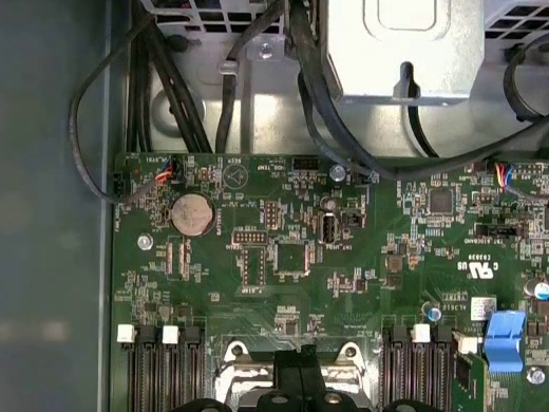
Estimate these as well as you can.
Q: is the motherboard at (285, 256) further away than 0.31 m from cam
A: No
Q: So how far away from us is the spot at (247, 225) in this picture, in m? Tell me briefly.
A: The spot at (247, 225) appears at a camera distance of 0.207 m.
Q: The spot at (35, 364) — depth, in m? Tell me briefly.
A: From the lens, the spot at (35, 364) is about 0.147 m away.
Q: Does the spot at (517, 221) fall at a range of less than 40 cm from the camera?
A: Yes
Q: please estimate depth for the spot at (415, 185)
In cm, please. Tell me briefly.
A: The spot at (415, 185) sits 20.8 cm from the camera.
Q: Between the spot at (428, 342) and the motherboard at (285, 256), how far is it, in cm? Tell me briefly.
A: The distance from the motherboard at (285, 256) to the spot at (428, 342) is 7.9 cm.
